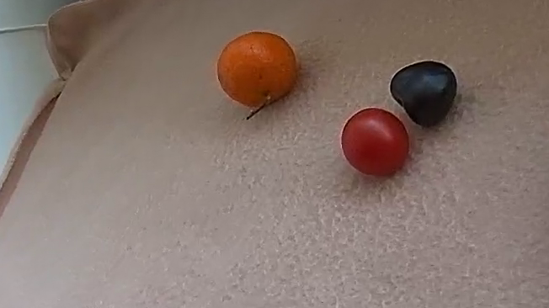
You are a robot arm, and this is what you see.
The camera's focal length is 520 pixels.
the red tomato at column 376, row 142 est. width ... 2.4 centimetres
